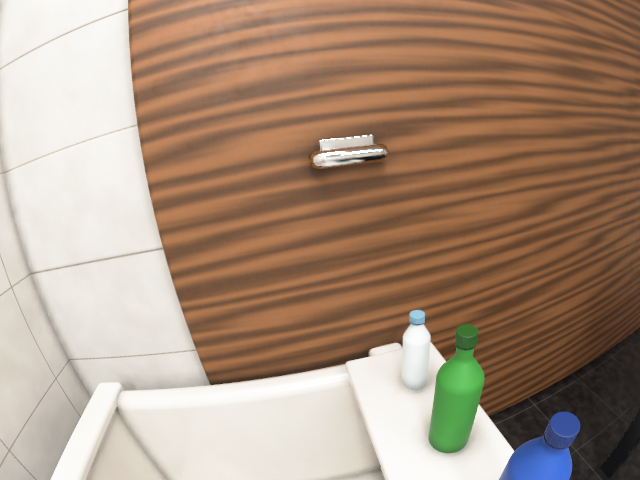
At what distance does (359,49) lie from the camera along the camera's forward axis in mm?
601

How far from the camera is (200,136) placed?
60.7 cm

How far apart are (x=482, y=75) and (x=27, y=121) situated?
1.168 meters

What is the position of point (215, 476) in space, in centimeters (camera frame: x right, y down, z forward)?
(-33.0, 74.7, 79.1)

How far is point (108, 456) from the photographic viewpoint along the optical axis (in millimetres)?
547

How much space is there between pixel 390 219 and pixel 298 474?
0.828 m

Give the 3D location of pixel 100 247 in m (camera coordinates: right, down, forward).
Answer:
(-0.556, 0.019, 0.687)

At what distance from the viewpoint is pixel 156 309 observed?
75.8 centimetres

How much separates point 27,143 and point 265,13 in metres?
0.686

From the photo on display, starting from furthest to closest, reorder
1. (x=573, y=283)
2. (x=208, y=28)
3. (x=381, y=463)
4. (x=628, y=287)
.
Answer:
(x=628, y=287), (x=573, y=283), (x=208, y=28), (x=381, y=463)

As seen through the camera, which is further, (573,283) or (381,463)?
(573,283)

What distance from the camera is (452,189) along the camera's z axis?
2.387ft

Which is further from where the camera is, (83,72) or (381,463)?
(83,72)

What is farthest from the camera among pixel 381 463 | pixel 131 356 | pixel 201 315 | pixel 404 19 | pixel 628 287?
pixel 628 287

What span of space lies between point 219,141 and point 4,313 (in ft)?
2.354

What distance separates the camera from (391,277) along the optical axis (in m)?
0.770

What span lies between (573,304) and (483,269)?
0.556 metres

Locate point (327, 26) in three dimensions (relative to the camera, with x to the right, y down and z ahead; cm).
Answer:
(1.6, -44.9, 57.6)

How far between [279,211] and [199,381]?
0.572 metres

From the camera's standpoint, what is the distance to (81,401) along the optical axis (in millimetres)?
749

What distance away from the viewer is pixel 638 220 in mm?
913

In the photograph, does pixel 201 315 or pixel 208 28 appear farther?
pixel 201 315

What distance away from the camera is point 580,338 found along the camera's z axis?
1030mm
